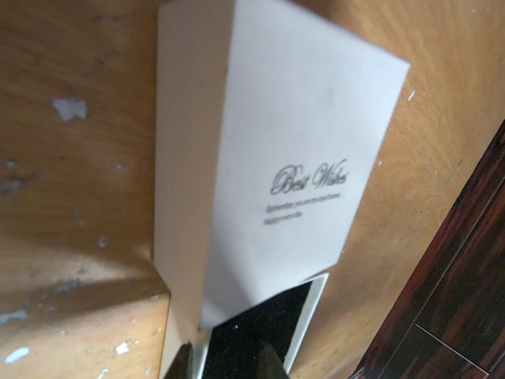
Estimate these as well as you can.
1. How far sideways, vertically and forward or back is the white lettered sleeve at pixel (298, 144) from the tool tip? I need it in cm. Format: JSON Positive means right and down and forward.
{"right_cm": 2.2, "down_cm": -7.3, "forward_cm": 0.6}
